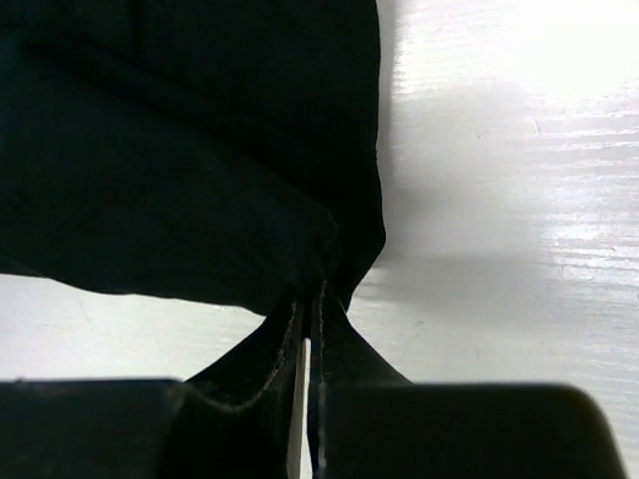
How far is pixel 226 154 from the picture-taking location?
0.172 metres

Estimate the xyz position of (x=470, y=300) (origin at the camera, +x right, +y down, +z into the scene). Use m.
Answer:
(0.055, 0.022, 0.176)

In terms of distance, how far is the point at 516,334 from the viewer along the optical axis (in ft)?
0.569

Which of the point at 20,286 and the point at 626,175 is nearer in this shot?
the point at 626,175

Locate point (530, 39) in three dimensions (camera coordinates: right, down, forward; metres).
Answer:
(0.065, -0.062, 0.148)

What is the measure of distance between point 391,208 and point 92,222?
113mm

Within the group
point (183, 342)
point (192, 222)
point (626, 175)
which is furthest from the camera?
point (183, 342)

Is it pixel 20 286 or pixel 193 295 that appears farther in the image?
pixel 20 286

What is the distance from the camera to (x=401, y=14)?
15.7cm

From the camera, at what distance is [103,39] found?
0.188 meters

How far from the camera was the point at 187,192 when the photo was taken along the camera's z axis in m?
0.175

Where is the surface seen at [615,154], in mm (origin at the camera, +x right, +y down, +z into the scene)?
(92, -27, 148)

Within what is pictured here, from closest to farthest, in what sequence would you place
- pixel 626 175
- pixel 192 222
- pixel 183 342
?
pixel 626 175
pixel 192 222
pixel 183 342

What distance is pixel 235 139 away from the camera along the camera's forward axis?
17.7 centimetres

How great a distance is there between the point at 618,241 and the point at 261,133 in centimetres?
12.6

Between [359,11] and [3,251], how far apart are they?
0.167 metres

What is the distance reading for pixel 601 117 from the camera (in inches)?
5.78

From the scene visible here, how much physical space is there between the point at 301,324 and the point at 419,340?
0.088m

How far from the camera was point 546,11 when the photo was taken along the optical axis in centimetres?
14.4

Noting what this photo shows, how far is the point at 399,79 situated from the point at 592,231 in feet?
0.267

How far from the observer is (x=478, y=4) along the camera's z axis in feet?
0.490

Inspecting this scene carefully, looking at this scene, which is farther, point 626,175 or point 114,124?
point 114,124

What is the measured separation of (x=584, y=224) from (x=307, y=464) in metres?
0.139
